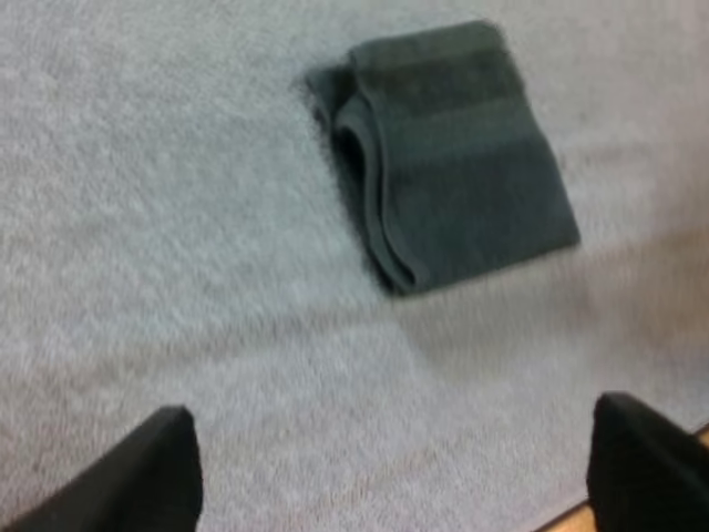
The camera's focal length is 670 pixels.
1. Of pixel (663, 33) and pixel (608, 274), which is a longer way from the camera?
Pixel (663, 33), I'd say.
2. Let me know the depth of pixel (213, 405).
It's 301 mm away.
3. Would you say pixel (619, 32) sits under 1300 mm away from the camera?
Yes
4. Find the depth of pixel (270, 80).
Approximately 361 mm.
5. Are the camera and pixel (6, 62) separated by more than 100 mm?
Yes
6. How much is the distance from pixel (144, 47) to pixel (270, 80)?
My estimate is 65 mm.
7. Length of the straight line joining pixel (213, 405) and pixel (619, 32)?
Just about 439 mm.
